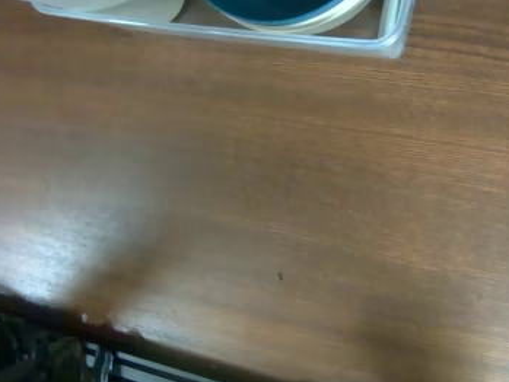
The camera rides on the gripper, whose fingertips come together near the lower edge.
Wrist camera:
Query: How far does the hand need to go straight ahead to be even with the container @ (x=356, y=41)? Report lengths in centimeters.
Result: 25.3cm
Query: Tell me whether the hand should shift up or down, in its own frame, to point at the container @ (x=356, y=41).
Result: Up
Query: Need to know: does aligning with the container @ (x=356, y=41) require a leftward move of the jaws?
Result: No
